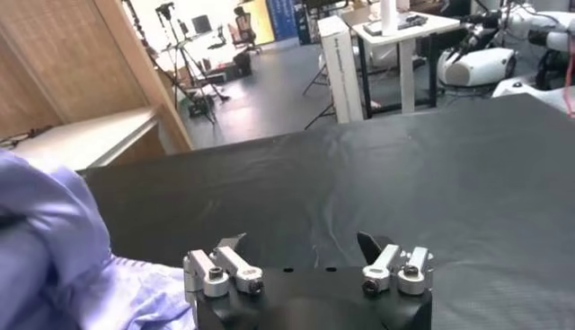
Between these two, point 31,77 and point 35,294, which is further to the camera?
point 31,77

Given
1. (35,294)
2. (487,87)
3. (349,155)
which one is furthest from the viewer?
(487,87)

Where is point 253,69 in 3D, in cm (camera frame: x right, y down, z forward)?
(-63.2, -178.5, 529.1)

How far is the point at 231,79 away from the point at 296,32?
2.035m

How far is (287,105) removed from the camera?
11.021 feet

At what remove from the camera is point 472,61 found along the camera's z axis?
92.56 inches

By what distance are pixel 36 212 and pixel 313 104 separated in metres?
3.048

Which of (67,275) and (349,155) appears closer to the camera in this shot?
(67,275)

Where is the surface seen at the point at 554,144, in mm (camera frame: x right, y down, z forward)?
(395, -36, 435)

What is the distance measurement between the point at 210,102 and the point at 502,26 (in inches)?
135.19

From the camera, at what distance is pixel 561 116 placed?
19.28 inches

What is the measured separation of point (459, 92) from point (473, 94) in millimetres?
106

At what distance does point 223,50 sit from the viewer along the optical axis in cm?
551.5

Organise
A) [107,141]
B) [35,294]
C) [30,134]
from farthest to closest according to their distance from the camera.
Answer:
[30,134] → [107,141] → [35,294]

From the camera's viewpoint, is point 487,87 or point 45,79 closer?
point 45,79

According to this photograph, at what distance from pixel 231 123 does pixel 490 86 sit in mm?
2481

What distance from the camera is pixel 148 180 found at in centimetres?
67.3

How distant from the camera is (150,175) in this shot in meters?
0.697

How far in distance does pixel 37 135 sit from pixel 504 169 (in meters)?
1.834

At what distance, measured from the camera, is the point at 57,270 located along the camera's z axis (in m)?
0.260

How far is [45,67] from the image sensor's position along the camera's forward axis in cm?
148.3

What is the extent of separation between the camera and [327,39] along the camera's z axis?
1210mm

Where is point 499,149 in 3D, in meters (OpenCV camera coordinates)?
(0.329, -0.031, 0.459)
